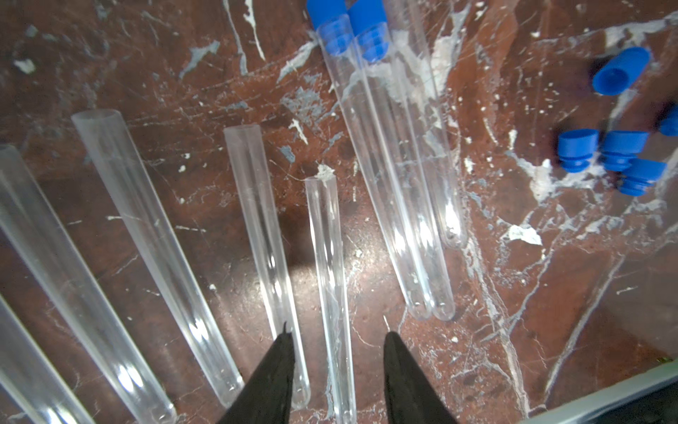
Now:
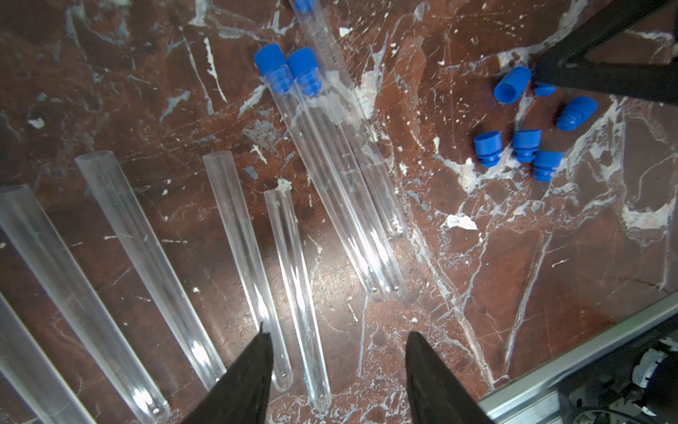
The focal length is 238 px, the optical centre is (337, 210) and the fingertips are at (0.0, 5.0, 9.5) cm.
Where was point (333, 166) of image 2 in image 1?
[389, 155]
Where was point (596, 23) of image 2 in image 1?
out of view
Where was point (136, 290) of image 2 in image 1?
[143, 282]
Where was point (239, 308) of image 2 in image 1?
[260, 312]
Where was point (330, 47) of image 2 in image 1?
[402, 0]
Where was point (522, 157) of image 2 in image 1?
[612, 164]
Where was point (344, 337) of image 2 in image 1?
[374, 352]
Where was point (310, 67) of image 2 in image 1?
[377, 22]
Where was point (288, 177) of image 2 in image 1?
[331, 163]
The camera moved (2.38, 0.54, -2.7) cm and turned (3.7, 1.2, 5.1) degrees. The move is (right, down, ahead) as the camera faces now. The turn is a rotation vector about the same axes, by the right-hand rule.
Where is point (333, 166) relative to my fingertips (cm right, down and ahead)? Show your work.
Match in image 1: (389, 155)
Lens distortion: small
With the camera's turn undone = (389, 155) rotated by (-3.7, -1.2, -5.1) degrees = (379, 167)
Parallax in x = 379 - 333 = 46 px
Pixels from centre = 379 - 337 = 42 px
Depth = (focal length * move right - pixels from centre * move ahead) / parallax = (238 * 2.38 - 42 * (-2.7)) / 46 = (566.44 - (-113.4)) / 46 = 679.84 / 46 = 14.8 cm
Right of the camera = (x - centre x) * depth / focal length = (333 - 337) * 14.8 / 238 = -0.2 cm
Down from the camera = (y - centre y) * depth / focal length = (166 - 210) * 14.8 / 238 = -2.7 cm
Offset = (right, down, depth) - fingertips = (-0.2, -2.7, 14.8) - (0.0, 5.0, 9.5) = (-0.2, -7.7, 5.3) cm
Between the fingers? no
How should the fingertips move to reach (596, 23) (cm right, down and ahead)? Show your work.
Match in image 1: out of view, so can't triangulate
Estimated depth: about 13.2 cm
Right of the camera: about 14.4 cm
Down from the camera: about -9.8 cm
Offset = (right, down, depth) - fingertips = (14.4, -9.8, 13.2) - (0.0, 5.0, 9.5) = (14.4, -14.8, 3.7) cm
Between the fingers? no
